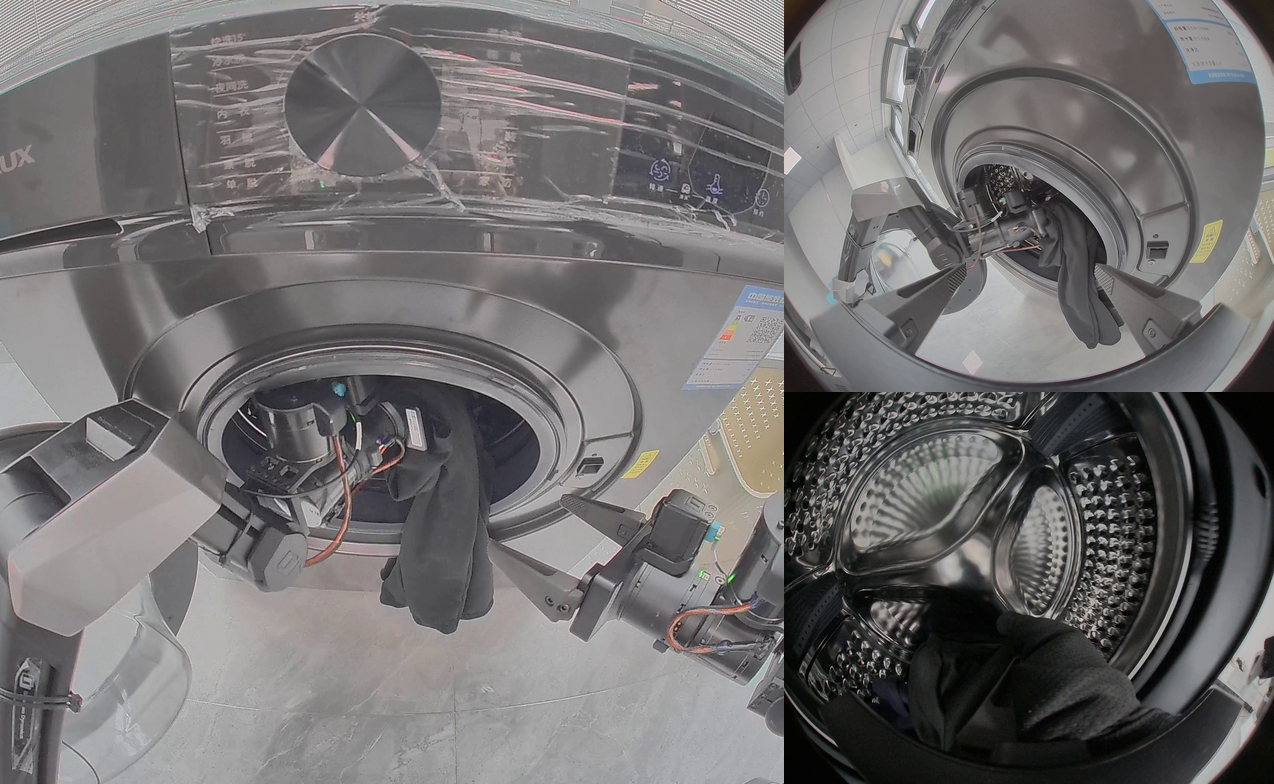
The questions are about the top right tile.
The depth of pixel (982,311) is 58.9 cm.
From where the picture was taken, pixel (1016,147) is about 12.7 cm away.
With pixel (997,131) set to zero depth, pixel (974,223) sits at 8.2 cm.
